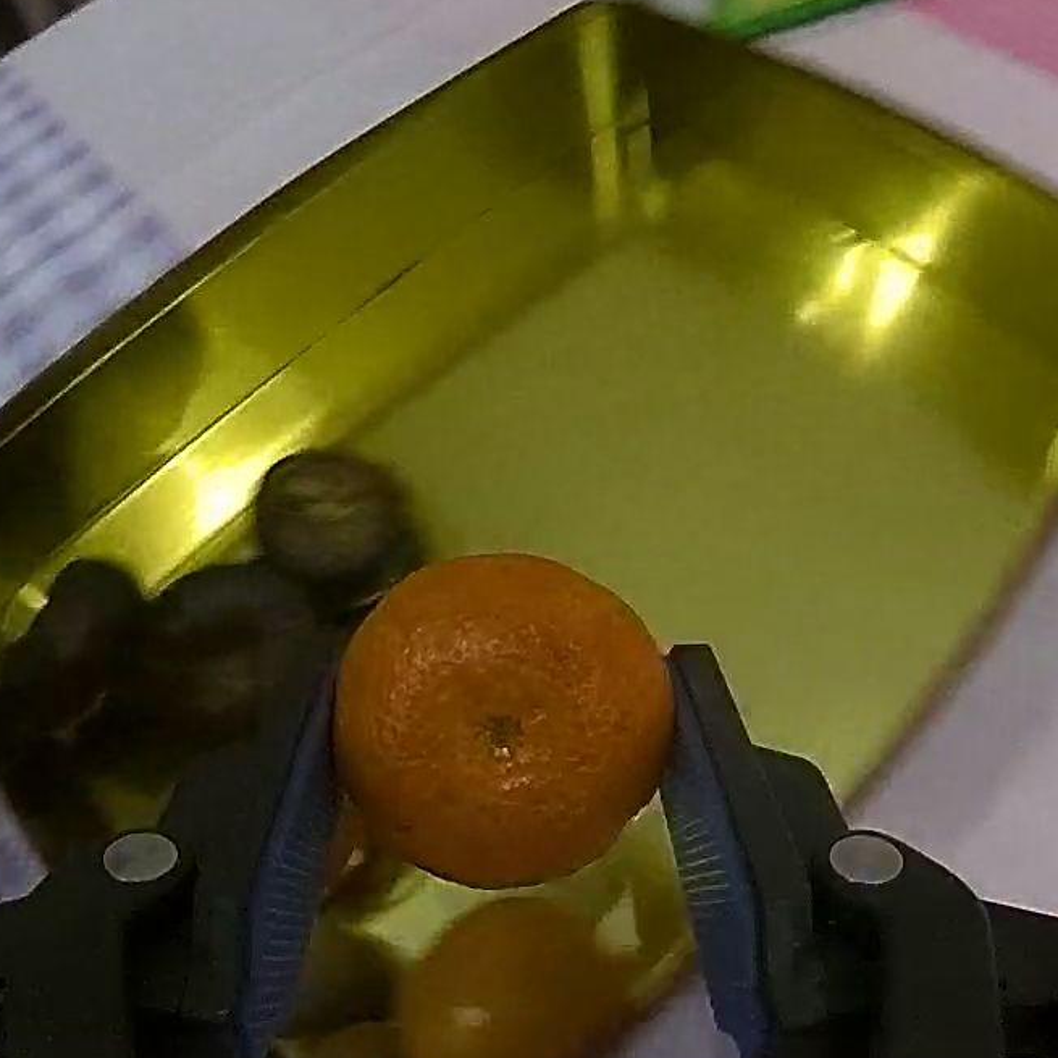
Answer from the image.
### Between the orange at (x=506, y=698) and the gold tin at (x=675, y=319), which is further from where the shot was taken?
The gold tin

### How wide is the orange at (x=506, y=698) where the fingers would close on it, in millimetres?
~37 mm

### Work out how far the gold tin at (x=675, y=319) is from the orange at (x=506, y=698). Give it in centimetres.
~16.2 cm

